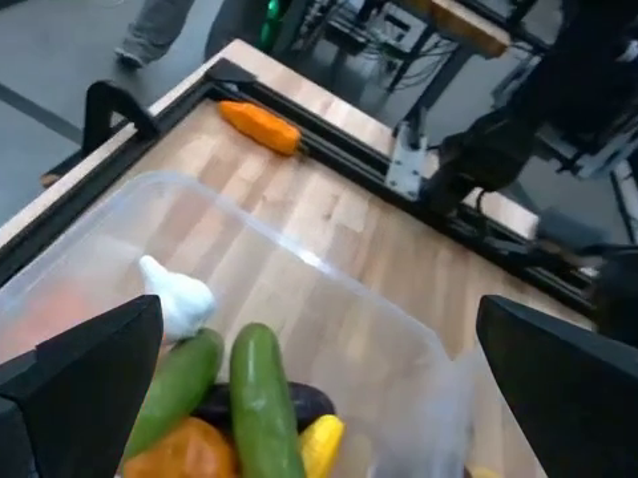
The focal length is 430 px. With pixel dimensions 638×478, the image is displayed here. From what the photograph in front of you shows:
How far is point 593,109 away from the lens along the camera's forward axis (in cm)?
165.8

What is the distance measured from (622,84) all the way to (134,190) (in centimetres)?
184.2

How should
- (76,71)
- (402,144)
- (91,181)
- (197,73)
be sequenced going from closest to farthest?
(91,181), (197,73), (402,144), (76,71)

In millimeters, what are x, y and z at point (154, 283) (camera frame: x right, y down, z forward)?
(-123, 33, 314)

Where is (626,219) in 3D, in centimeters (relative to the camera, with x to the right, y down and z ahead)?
(211.3, -13.2, 312.1)

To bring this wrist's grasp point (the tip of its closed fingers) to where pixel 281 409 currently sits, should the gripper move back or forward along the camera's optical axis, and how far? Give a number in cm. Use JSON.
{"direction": "forward", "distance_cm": 18.4}

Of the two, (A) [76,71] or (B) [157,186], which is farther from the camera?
(A) [76,71]

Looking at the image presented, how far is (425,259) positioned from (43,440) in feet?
1.859

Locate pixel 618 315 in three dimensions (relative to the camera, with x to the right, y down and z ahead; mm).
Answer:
(167, 43, 253)

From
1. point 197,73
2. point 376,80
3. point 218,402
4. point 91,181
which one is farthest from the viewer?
point 376,80

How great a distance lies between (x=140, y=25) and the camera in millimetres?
1721

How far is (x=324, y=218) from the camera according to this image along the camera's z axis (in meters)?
0.558

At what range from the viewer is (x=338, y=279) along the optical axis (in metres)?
0.302

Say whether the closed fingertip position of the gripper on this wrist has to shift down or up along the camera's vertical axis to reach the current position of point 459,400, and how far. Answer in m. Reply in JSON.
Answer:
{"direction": "down", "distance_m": 0.086}

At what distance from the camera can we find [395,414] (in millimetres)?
433

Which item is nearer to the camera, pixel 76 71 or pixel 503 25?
pixel 503 25

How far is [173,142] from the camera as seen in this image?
1.699 ft

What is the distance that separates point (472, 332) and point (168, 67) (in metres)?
1.925

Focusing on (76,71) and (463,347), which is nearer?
(463,347)

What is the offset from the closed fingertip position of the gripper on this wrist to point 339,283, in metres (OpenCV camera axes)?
(0.012, 0.011, 0.192)

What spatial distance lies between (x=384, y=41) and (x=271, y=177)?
2366 millimetres

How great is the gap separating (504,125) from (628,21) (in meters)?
0.142

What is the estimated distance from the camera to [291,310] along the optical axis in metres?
0.452

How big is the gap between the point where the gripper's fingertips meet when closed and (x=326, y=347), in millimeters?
346

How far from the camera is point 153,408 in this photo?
0.824ft

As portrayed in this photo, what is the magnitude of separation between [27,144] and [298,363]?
147.3 centimetres

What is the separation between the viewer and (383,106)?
8.166ft
